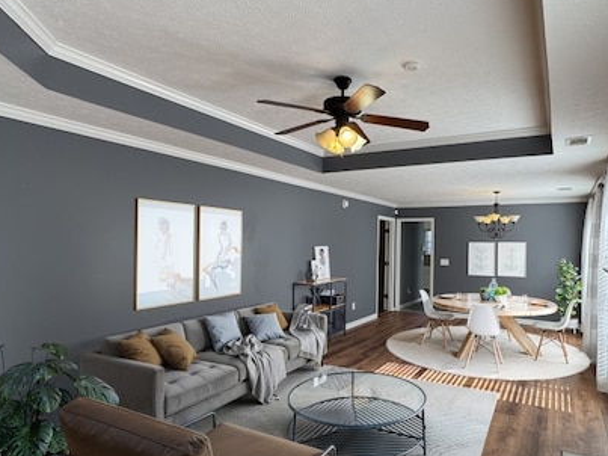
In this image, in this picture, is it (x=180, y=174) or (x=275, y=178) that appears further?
(x=275, y=178)

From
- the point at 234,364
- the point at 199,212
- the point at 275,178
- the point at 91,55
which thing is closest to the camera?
the point at 91,55

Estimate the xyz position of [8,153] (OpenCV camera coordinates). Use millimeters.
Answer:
(-1983, -503, 3093)

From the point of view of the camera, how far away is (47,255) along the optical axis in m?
3.27

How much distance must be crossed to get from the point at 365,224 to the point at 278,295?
279 centimetres

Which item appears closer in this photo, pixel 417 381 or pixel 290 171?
pixel 417 381

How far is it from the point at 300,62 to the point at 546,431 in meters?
3.45

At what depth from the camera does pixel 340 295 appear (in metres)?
6.42

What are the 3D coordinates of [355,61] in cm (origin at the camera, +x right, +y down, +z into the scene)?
(36, -107, 252)

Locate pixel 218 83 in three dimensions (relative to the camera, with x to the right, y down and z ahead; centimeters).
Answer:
(-59, -106, 306)

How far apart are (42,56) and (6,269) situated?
1.46 metres

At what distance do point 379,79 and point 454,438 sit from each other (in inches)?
111

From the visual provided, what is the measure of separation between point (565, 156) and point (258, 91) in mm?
3011

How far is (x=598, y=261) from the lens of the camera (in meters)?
4.20

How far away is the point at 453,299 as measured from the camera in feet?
18.3

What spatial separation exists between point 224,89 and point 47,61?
41.4 inches

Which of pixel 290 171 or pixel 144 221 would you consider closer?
pixel 144 221

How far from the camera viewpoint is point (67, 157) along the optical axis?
3411mm

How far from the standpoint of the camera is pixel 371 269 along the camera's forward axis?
25.3ft

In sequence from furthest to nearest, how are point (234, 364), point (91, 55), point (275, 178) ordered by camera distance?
point (275, 178), point (234, 364), point (91, 55)

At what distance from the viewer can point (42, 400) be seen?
2273mm

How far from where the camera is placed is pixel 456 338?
5.84 m

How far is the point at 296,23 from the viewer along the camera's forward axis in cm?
214
